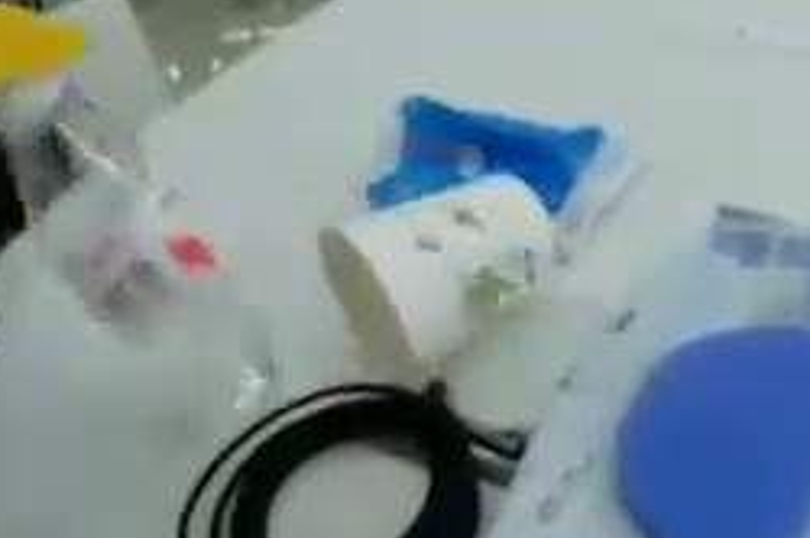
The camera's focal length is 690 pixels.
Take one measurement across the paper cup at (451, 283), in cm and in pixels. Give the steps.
Real span ≈ 5.7 cm
Endpoints: (423, 198), (469, 336)
Span in pixels = √((469 - 423)² + (336 - 198)²) = 145 px
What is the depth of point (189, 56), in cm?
340.4
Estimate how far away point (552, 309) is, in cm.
29.7
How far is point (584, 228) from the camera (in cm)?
33.1
